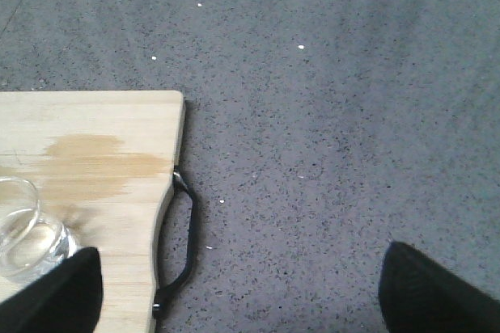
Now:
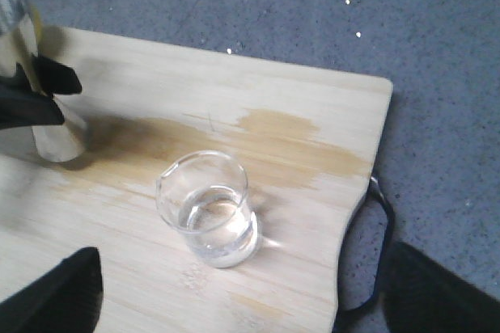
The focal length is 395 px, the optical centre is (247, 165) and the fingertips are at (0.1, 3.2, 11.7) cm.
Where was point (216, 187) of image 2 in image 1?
[18, 212]
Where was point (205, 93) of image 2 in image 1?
[8, 131]
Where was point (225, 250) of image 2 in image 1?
[41, 265]
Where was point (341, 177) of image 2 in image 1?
[147, 178]
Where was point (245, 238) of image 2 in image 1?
[60, 251]
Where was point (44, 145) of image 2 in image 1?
out of view
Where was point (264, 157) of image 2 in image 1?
[75, 177]
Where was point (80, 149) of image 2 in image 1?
out of view
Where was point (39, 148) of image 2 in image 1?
out of view
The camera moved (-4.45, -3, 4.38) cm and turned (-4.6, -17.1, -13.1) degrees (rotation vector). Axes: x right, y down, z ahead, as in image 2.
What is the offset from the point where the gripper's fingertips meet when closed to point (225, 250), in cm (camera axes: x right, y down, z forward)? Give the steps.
Match in image 1: (41, 265)
Lens distortion: small
With the camera's turn undone = (41, 265) rotated by (4.6, 17.1, 13.1) degrees = (164, 193)
Disparity in x = 164 - 225 = -61 px
Pixels from centre = 164 - 247 = -83 px
Depth = (focal length · move right - pixels from centre · move ahead) / disparity = (395 · (-4.45) - (-83) · 4.38) / (-61) = (-1757.75 - (-363.54)) / (-61) = -1394.21 / (-61) = 22.9 cm
Right of the camera = (x - centre x) · depth / focal length = (225 - 247) · 22.9 / 395 = -1.3 cm
Down from the camera = (y - centre y) · depth / focal length = (250 - 165) · 22.9 / 395 = 4.9 cm
From the fingertips = (right, down, depth) - fingertips = (-1.3, 4.9, 22.9) - (0.1, 3.2, 11.7) = (-1.4, 1.7, 11.2) cm
Between the fingers? no
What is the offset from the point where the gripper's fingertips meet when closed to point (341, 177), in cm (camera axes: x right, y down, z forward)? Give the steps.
Match in image 1: (147, 178)
Lens distortion: small
With the camera's turn undone = (147, 178) rotated by (4.6, 17.1, 13.1) degrees = (269, 137)
Disparity in x = 269 - 341 = -72 px
Pixels from centre = 269 - 247 = 22 px
Depth = (focal length · move right - pixels from centre · move ahead) / disparity = (395 · (-4.45) - 22 · 4.38) / (-72) = (-1757.75 - 96.36) / (-72) = -1854.11 / (-72) = 25.8 cm
Right of the camera = (x - centre x) · depth / focal length = (341 - 247) · 25.8 / 395 = 6.1 cm
Down from the camera = (y - centre y) · depth / focal length = (177 - 165) · 25.8 / 395 = 0.8 cm
From the fingertips = (right, down, depth) - fingertips = (6.1, 0.8, 25.8) - (0.1, 3.2, 11.7) = (6.0, -2.4, 14.1) cm
Between the fingers? no
